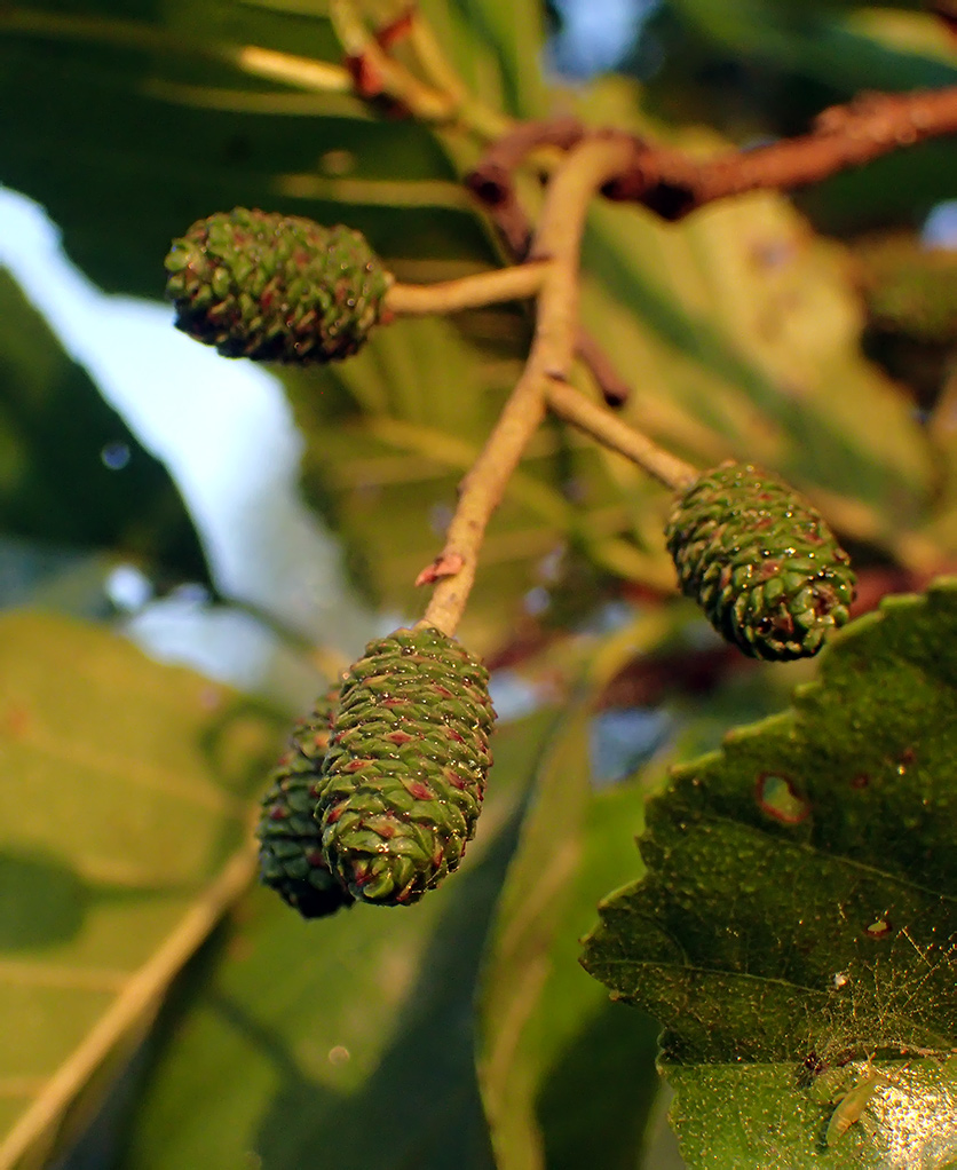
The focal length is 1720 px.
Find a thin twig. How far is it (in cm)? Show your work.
Pixel: (535, 372)
Endpoints: (443, 629), (601, 141)
Size in pixels = √((601 − 443)² + (629 − 141)²) = 513 px
True size ≈ 3.5 cm
Depth = focal length × true size ÷ size in pixels = 1720 × 3.5 ÷ 513 = 11.7 cm
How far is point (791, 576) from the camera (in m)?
0.106
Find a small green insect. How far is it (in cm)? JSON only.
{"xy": [853, 1105], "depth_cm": 10.6}
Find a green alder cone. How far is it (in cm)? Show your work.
Pixel: (405, 765)
Endpoints: (379, 903), (430, 630)
Size in pixels = √((430 − 379)² + (903 − 630)²) = 278 px
True size ≈ 1.6 cm
Depth = focal length × true size ÷ size in pixels = 1720 × 1.6 ÷ 278 = 9.9 cm
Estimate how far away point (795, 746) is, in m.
0.103
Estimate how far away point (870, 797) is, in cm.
10.4
